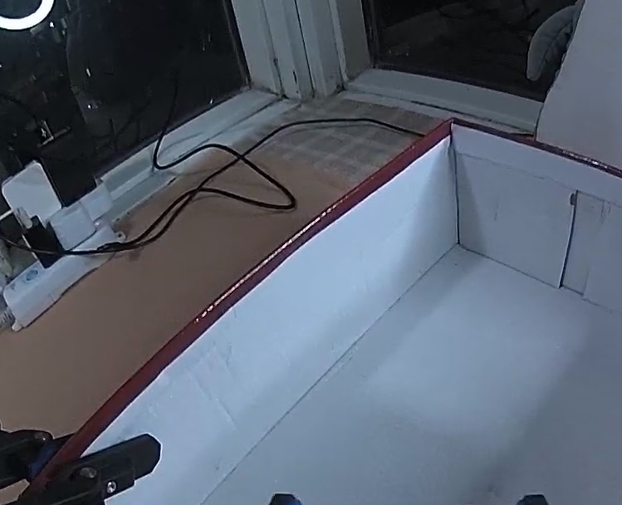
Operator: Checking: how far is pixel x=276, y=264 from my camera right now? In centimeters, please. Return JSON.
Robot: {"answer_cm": 23.9}
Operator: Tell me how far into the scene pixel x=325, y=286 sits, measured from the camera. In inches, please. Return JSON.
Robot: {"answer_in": 10.7}
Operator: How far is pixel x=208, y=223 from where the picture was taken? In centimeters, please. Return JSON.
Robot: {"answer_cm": 46.6}
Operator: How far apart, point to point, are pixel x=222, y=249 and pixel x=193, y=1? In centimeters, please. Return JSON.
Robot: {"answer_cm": 33.9}
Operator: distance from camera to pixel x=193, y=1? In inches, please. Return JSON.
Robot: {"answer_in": 22.0}
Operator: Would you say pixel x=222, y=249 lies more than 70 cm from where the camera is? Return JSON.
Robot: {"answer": false}
